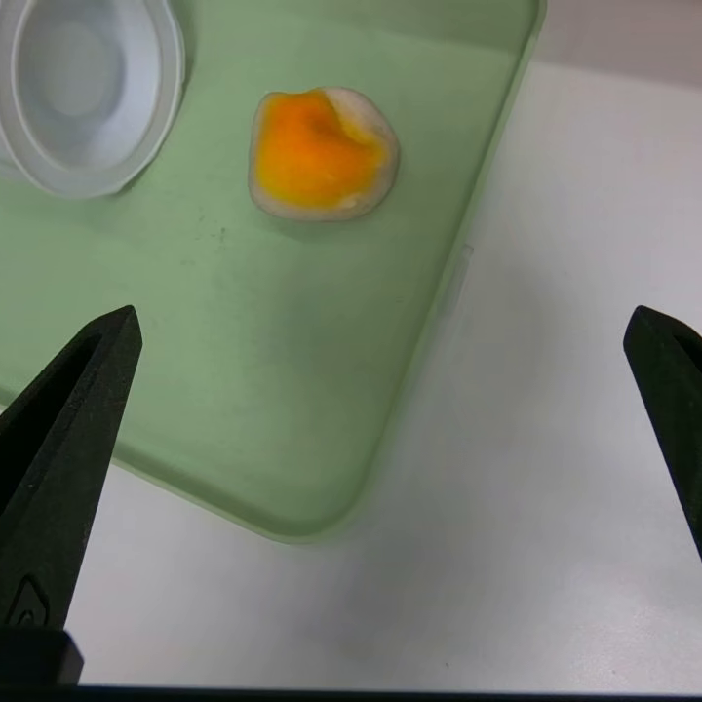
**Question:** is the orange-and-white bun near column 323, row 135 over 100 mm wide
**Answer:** No.

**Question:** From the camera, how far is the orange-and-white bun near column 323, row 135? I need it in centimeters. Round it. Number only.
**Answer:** 24

